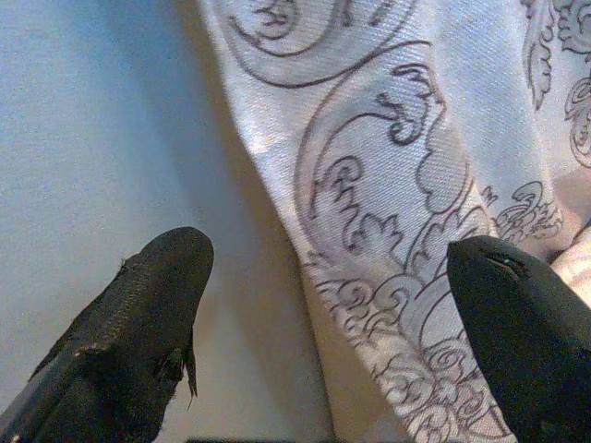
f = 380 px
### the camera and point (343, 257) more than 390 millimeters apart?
No.

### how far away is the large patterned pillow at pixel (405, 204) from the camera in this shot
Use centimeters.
Approximately 18.7 centimeters.

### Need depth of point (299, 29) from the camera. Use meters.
Approximately 0.161 meters.

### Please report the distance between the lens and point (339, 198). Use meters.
Approximately 0.184 meters.

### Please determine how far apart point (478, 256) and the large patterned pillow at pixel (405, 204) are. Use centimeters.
Approximately 10.2 centimeters.

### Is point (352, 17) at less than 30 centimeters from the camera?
Yes.

